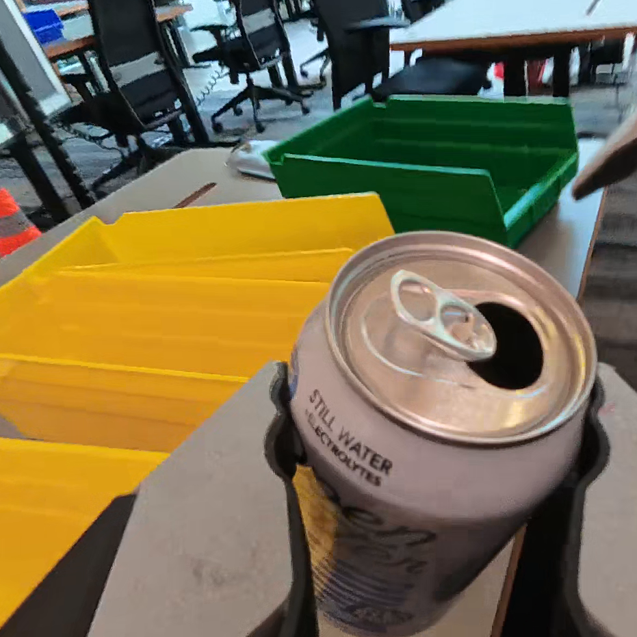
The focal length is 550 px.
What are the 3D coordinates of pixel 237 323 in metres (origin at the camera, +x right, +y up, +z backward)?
(-0.053, -0.009, -0.446)

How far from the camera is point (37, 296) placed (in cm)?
52.7

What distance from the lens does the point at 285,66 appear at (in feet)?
15.833

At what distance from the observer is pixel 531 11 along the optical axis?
191.5cm

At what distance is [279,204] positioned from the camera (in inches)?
21.31

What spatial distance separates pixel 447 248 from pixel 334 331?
0.034 m

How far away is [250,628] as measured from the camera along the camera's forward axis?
0.066m

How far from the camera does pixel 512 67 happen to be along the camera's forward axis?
1788 mm

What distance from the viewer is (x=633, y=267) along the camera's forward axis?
1.830 meters

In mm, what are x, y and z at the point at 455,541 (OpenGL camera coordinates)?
(28, -44, -100)

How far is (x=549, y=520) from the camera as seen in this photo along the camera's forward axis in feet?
1.551

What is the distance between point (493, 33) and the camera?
5.690 feet

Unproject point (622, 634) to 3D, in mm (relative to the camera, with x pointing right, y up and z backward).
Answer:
(37, -38, -55)
